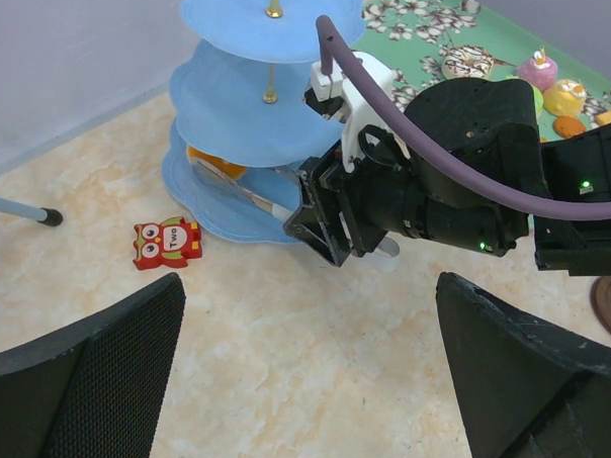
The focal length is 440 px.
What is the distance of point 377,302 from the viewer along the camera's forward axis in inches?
18.14

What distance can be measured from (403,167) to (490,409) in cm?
23.1

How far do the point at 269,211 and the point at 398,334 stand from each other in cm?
18.8

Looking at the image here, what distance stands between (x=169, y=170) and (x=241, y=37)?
21.5cm

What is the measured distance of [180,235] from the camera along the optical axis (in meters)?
0.47

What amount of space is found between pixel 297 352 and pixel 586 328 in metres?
0.30

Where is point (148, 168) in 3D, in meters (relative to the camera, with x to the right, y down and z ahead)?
(-0.194, -0.075, 0.540)

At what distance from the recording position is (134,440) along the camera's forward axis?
10.8 cm

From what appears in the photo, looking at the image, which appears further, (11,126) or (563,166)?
(11,126)

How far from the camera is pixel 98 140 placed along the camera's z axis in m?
0.56

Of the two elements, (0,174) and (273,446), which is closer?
(273,446)

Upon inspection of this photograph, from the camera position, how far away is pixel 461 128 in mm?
227

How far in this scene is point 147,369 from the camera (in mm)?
116

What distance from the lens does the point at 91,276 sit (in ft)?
1.52

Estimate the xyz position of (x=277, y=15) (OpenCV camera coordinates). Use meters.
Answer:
(-0.024, -0.182, 0.371)

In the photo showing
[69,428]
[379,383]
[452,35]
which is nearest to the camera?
[69,428]

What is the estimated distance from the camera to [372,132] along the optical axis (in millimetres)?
310
